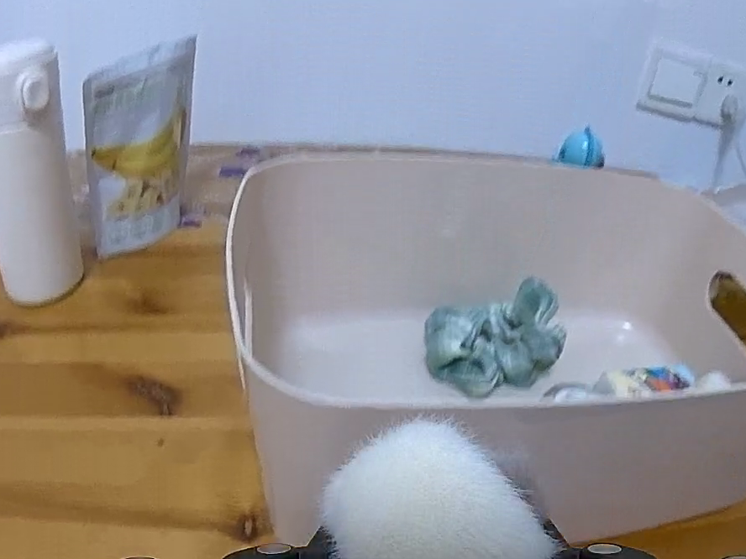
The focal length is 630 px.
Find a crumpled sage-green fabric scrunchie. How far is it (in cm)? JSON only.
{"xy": [494, 342], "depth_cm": 38.2}
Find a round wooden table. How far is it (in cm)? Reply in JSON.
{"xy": [23, 410], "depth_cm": 31.2}
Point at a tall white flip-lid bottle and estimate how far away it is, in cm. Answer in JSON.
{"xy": [28, 175], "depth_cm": 32.4}
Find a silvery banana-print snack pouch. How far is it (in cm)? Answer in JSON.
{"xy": [141, 145], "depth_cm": 41.1}
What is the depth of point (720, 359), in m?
0.380
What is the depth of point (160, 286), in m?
0.421
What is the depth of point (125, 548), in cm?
26.3
